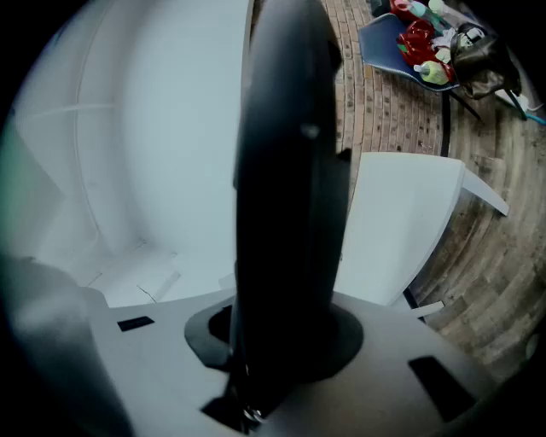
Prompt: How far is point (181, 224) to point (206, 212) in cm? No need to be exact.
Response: Best guess: 9 cm.

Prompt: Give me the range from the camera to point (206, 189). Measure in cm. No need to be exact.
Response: Close to 33 cm.

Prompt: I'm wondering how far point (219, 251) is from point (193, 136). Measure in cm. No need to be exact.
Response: approx 34 cm

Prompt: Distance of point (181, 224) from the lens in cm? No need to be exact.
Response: Point (181, 224) sits about 33 cm away.

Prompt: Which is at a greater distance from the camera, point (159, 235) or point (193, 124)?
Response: Point (159, 235) is the farther one.

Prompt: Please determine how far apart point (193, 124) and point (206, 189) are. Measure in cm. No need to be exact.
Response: About 20 cm, straight-line.

